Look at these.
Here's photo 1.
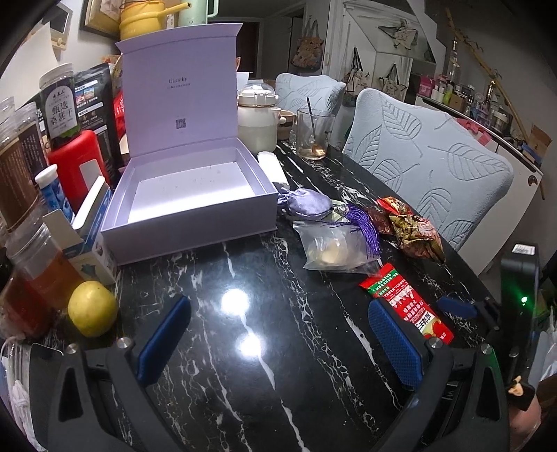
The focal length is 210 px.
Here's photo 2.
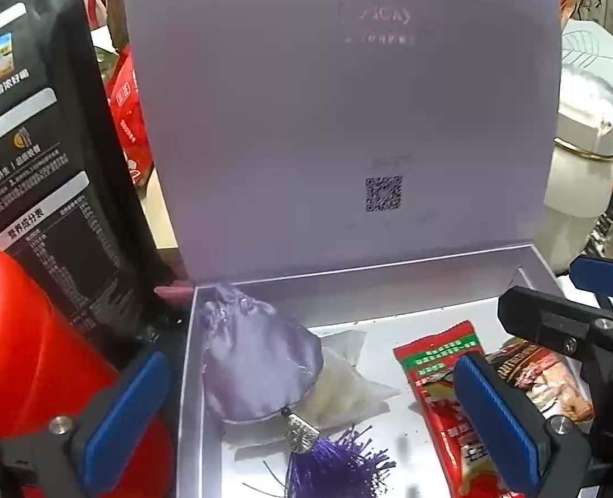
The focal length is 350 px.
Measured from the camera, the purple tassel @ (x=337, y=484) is 13.1 centimeters away.
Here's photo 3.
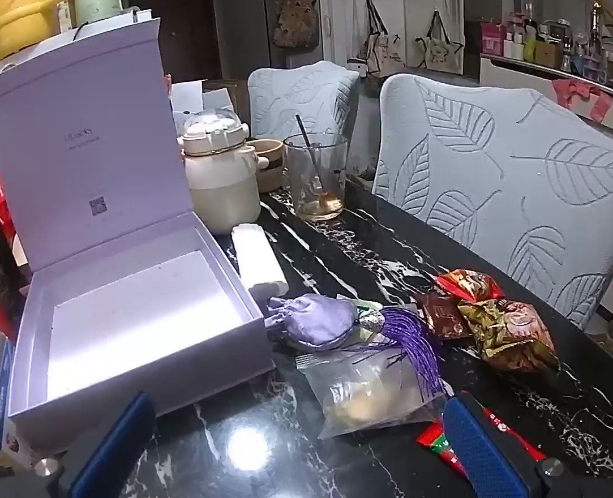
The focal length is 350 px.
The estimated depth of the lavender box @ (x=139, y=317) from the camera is 32.4 centimeters.
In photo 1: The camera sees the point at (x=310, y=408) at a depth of 13.1 centimeters.
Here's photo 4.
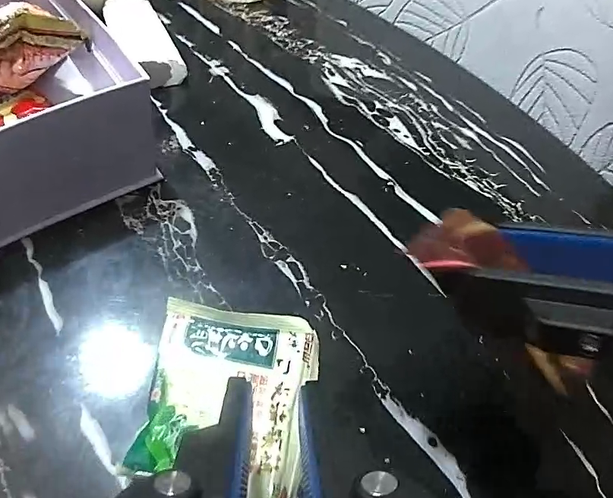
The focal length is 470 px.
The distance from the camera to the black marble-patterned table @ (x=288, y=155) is 24.4 centimeters.
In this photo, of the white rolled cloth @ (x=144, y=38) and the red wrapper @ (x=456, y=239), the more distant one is the white rolled cloth.
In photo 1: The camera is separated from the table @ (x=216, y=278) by 22.0 centimeters.
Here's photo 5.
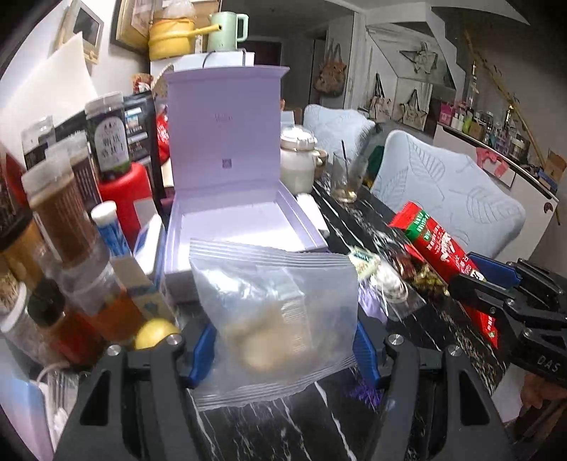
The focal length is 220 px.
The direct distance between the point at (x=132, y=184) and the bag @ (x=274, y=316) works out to 26.9 centimeters.
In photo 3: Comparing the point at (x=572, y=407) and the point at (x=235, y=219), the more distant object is the point at (x=235, y=219).
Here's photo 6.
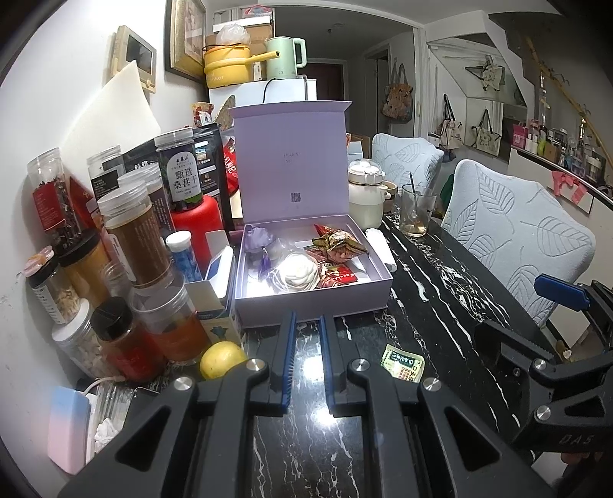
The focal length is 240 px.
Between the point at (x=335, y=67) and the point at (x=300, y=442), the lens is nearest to the point at (x=300, y=442).
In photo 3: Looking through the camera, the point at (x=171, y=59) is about 314.8 centimeters away.
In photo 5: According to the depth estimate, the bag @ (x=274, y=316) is 8.4 centimeters from the camera.
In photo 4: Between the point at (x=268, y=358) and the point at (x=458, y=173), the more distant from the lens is the point at (x=458, y=173).
